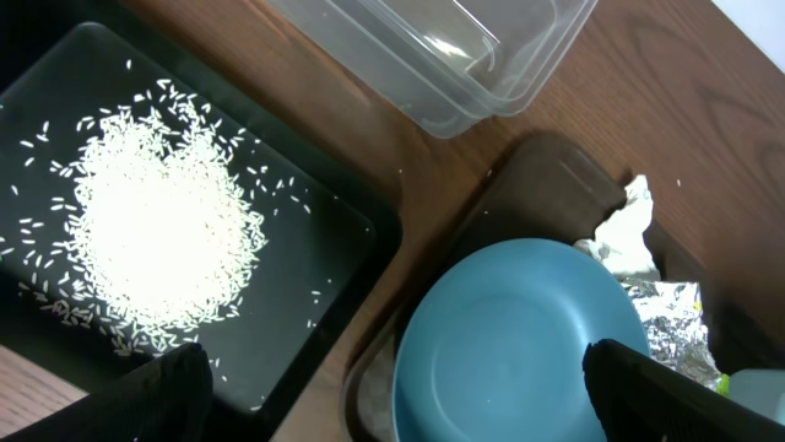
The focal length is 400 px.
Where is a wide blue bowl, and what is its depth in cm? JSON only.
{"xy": [528, 301], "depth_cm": 32.3}
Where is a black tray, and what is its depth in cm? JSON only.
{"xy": [66, 77], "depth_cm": 25.6}
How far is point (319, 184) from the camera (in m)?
0.291
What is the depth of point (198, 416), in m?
0.090
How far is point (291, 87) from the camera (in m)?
0.296
